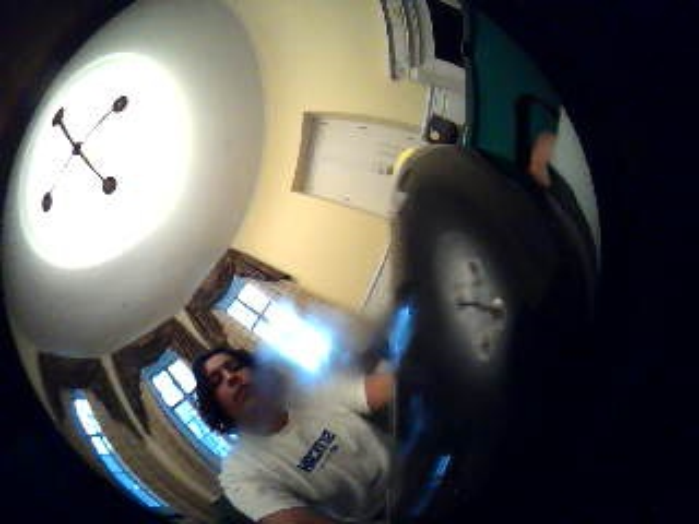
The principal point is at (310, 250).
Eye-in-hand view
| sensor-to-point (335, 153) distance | 2.63 metres |
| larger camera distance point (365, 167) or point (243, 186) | Point (243, 186) |
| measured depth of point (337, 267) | 2.60 metres |
